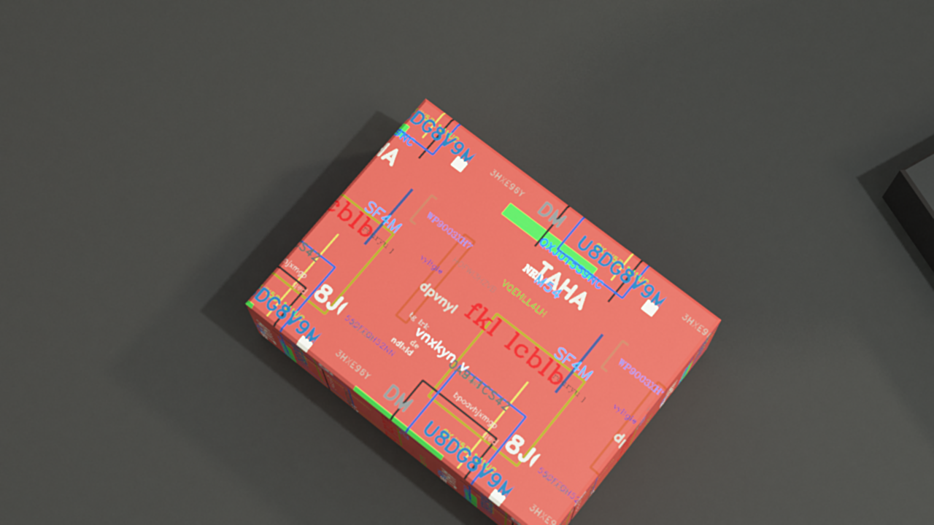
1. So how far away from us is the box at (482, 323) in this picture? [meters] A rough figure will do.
0.40 m or so.
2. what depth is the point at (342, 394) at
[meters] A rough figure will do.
Maybe 0.41 m.
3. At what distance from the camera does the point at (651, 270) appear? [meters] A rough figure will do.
0.40 m.
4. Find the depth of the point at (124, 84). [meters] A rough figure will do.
It's roughly 0.45 m from the lens.
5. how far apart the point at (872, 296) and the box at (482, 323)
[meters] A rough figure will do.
roughly 0.10 m
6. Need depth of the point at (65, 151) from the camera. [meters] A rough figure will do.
Depth: 0.44 m.
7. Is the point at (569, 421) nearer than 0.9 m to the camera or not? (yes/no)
Yes.
